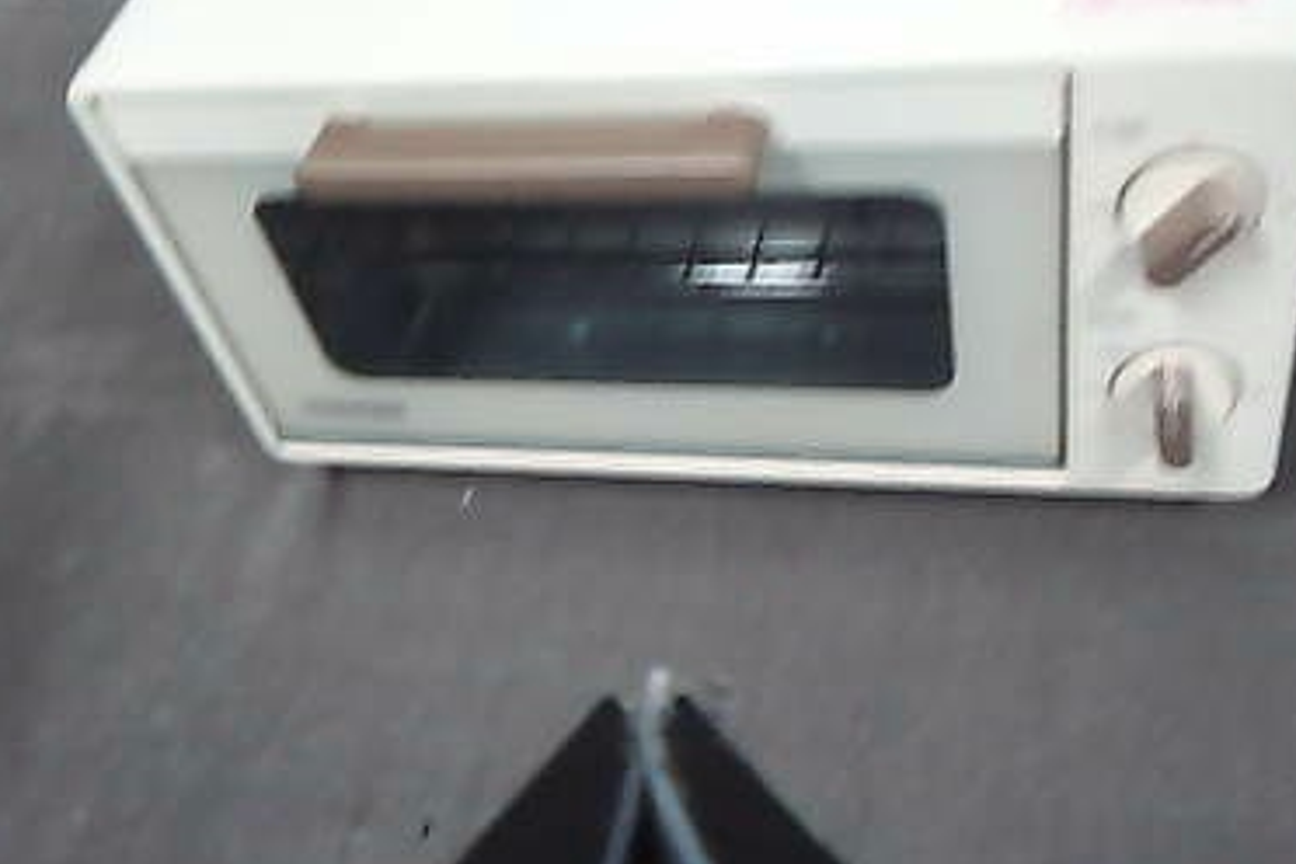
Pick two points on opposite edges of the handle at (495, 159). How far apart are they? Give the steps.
True size: about 13.0 cm
Edge pixels: (301, 163), (760, 155)
Size in the image = sqrt((760 - 301)^2 + (163 - 155)^2) = 459 px
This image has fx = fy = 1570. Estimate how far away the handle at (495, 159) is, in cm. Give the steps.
Distance from the camera = focal length * true size / size in the image = 1570 * 13.0 / 459 = 44.5 cm
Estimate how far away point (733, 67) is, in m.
0.417
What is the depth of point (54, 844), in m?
0.530
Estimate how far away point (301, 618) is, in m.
0.575
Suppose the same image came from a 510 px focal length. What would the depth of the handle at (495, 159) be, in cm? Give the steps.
Distance from the camera = focal length * true size / size in the image = 510 * 13.0 / 459 = 14.4 cm
